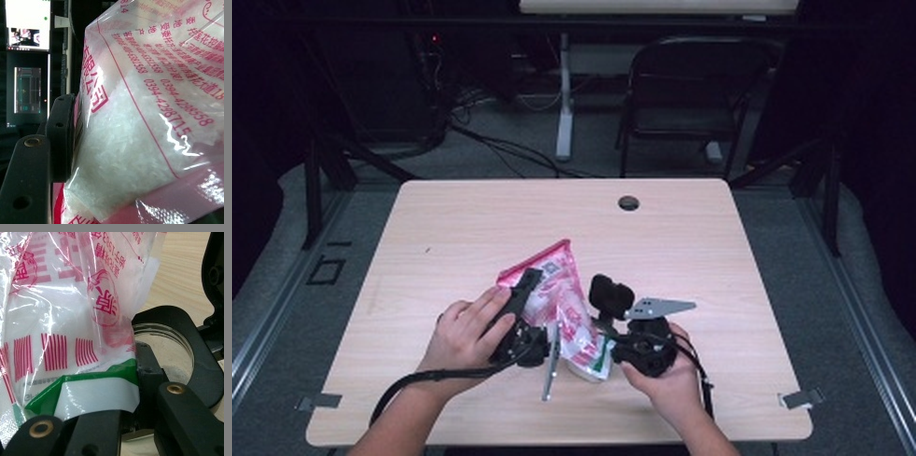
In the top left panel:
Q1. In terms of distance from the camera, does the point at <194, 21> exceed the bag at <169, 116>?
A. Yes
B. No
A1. A.

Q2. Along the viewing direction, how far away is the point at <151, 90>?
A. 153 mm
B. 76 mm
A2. B.

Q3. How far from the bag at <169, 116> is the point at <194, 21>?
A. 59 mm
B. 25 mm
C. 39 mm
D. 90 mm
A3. A.

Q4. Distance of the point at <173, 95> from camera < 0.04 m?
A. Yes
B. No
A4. B.

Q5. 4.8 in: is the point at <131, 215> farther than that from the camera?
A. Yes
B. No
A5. B.

